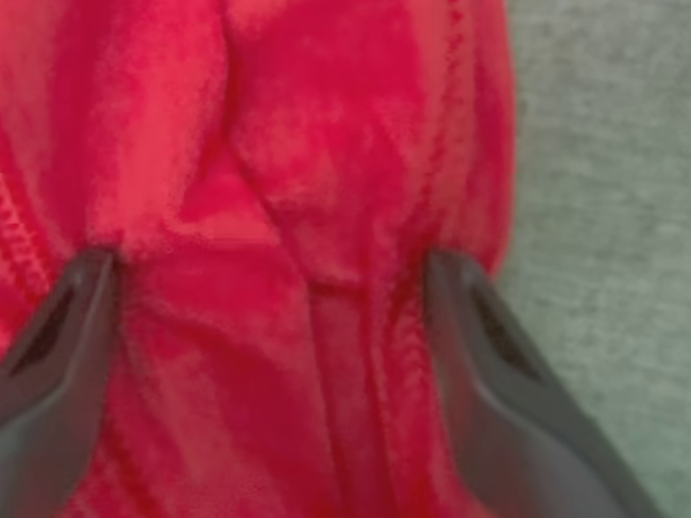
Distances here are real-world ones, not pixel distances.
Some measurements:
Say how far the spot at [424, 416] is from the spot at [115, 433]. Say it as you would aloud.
four centimetres
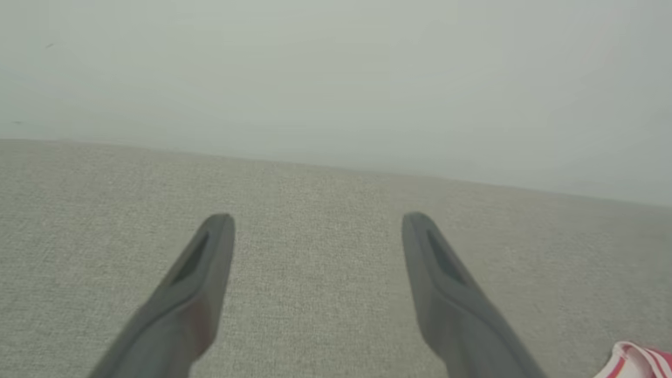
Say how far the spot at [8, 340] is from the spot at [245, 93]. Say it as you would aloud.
forty-one centimetres
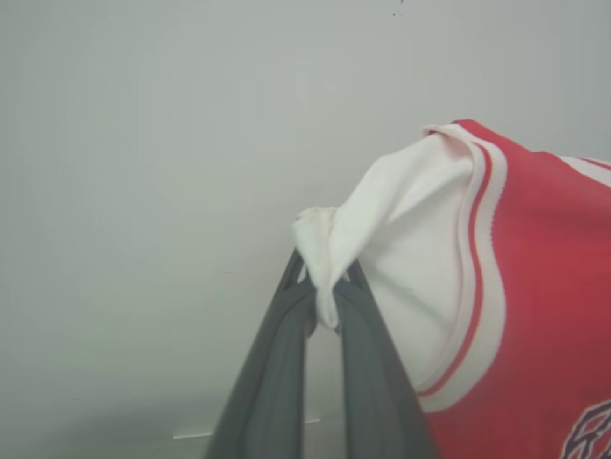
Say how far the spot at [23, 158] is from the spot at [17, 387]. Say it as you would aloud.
thirty-nine centimetres
